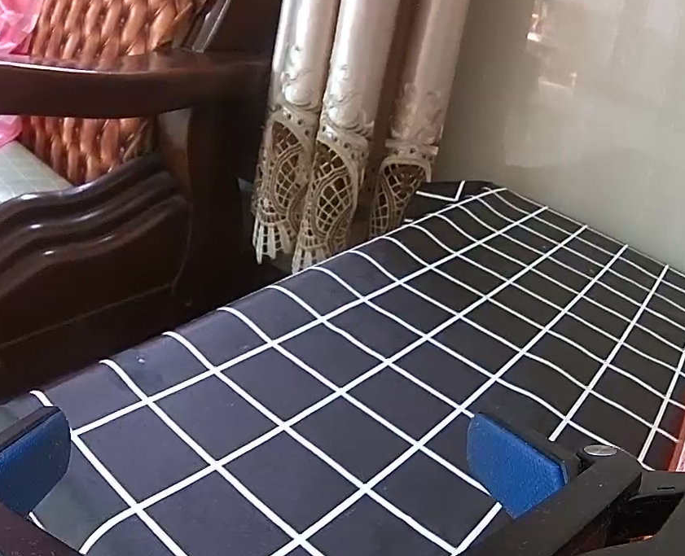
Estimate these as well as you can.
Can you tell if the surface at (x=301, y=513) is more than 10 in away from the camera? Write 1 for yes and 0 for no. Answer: 0
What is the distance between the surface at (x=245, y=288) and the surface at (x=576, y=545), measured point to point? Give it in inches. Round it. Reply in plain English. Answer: The segment joining the surface at (x=245, y=288) and the surface at (x=576, y=545) has a length of 26 in.
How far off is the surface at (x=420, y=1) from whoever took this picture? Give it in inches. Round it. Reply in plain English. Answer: The range from the camera to the surface at (x=420, y=1) is 21 in.
